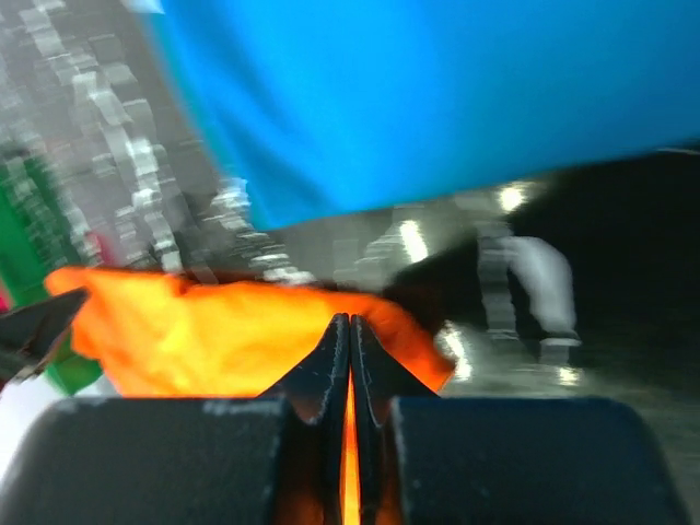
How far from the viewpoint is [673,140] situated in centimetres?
7.0

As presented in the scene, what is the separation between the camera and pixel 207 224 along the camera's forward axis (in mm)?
219

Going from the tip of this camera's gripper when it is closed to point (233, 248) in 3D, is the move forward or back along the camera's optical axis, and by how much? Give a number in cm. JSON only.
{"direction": "forward", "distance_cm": 6.1}

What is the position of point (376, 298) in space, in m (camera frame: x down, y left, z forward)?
(0.011, -0.008, 0.150)

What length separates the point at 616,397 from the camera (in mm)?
105

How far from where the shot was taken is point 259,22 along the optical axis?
0.351 ft

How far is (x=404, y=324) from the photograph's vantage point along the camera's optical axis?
139 mm

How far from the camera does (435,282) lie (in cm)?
13.0

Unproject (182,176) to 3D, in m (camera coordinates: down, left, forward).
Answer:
(-0.046, 0.087, 0.216)

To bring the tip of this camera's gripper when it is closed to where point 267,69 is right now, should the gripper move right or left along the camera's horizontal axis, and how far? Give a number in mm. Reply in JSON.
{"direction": "left", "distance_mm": 21}

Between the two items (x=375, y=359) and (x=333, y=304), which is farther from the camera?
(x=333, y=304)

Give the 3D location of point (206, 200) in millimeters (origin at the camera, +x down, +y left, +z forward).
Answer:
(-33, 73, 209)

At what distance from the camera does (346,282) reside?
160mm

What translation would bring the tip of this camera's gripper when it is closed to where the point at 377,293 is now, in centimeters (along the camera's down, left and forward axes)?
(-1.0, -1.0, 0.0)

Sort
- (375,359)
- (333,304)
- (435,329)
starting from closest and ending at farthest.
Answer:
(375,359) < (435,329) < (333,304)

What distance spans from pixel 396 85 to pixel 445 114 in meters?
0.013

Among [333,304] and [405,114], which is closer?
[405,114]

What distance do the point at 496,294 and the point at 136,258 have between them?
294 millimetres

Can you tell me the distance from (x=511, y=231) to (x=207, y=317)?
18.5 centimetres

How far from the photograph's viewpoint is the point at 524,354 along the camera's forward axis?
0.118 metres

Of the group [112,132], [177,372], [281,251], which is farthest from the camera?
[177,372]

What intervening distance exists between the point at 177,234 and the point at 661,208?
0.235 m

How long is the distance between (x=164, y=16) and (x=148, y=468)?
135mm

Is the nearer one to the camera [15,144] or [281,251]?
[281,251]

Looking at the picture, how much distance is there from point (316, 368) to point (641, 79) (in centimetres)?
8.0

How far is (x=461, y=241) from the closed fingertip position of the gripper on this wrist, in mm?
52

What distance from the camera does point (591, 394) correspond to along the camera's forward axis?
10.9 cm
